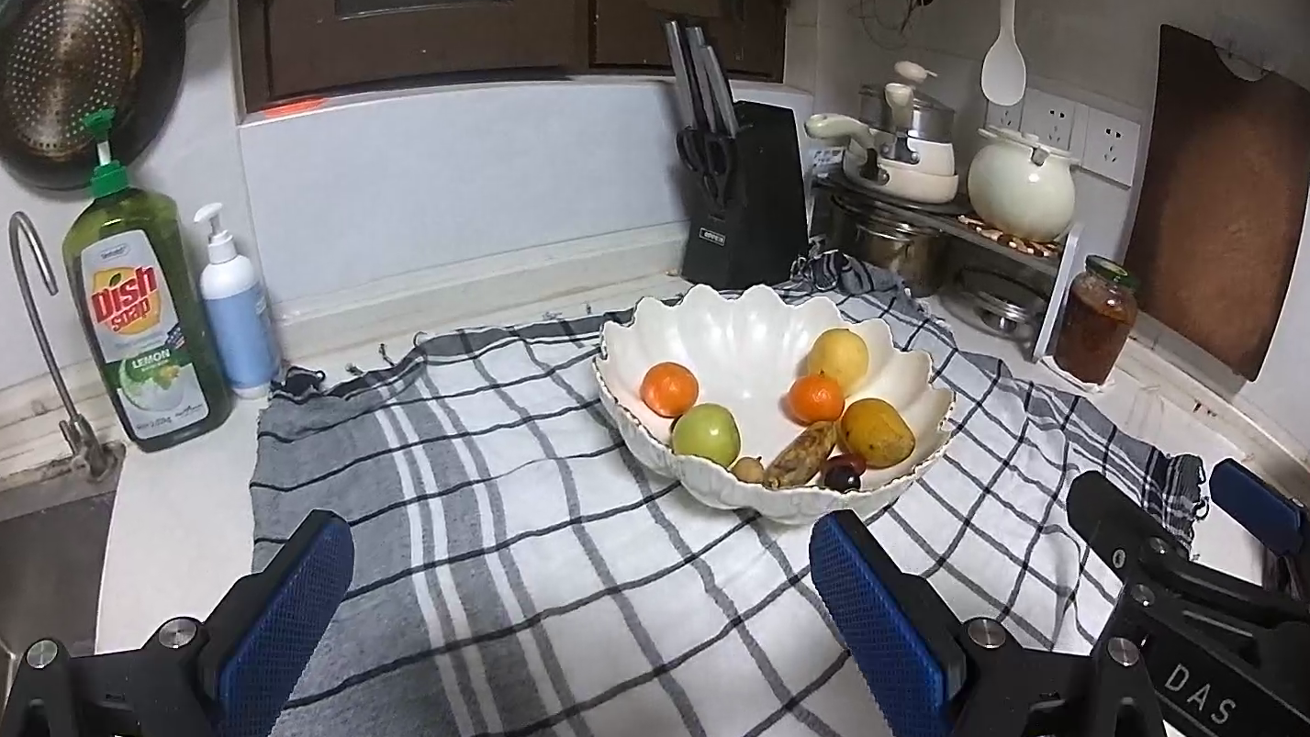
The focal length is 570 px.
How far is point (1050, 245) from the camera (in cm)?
53.8
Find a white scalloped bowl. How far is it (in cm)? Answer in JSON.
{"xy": [748, 346], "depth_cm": 51.6}
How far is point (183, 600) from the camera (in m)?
0.280
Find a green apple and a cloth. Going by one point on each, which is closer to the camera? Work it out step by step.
Green apple: pixel (707, 429), depth ≈ 37.5 cm
Cloth: pixel (579, 689), depth ≈ 25.8 cm
Depths: 25.8 < 37.5
Closer to the camera: cloth
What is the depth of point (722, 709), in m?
0.243
